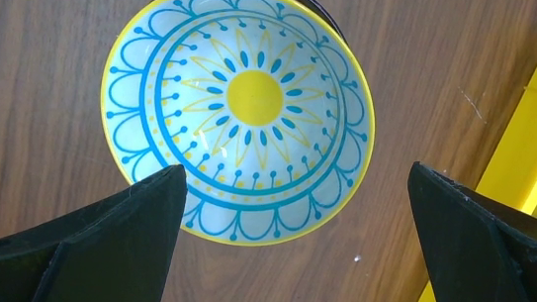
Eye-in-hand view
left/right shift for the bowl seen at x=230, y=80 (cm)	left by 3.6
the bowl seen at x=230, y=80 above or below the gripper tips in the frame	above
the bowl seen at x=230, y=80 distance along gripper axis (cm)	7.1
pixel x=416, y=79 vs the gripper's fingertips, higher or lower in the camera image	higher
